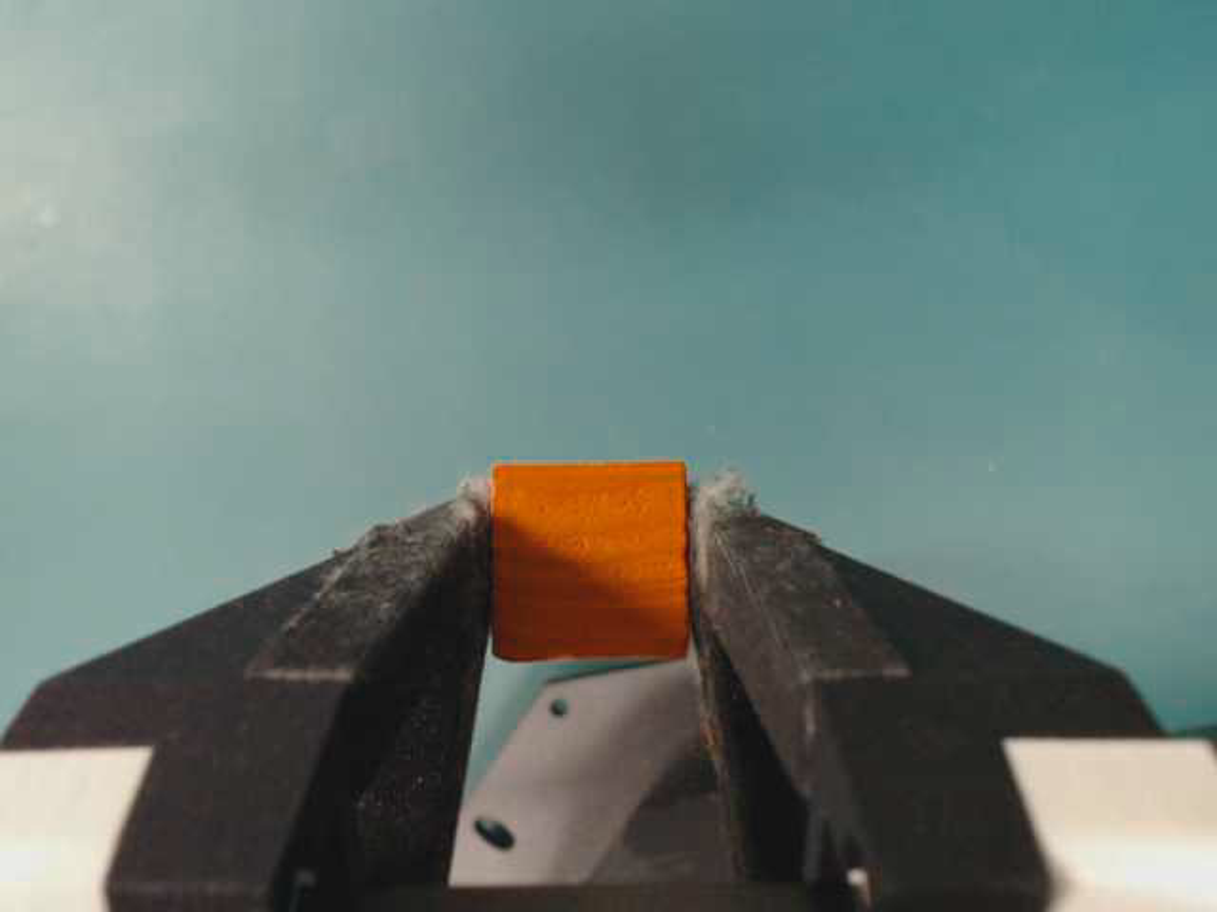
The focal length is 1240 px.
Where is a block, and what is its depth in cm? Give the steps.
Location: (590, 536)
Opposite edges: (588, 465), (591, 657)
Apparent span = sqrt((591 - 588)^2 + (657 - 465)^2) = 192 px
Real span ≈ 2.4 cm
Depth = focal length * real span / apparent span = 1240 * 2.4 / 192 = 15.5 cm
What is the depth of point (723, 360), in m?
0.35
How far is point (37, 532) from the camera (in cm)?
36.5
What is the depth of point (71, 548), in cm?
36.3
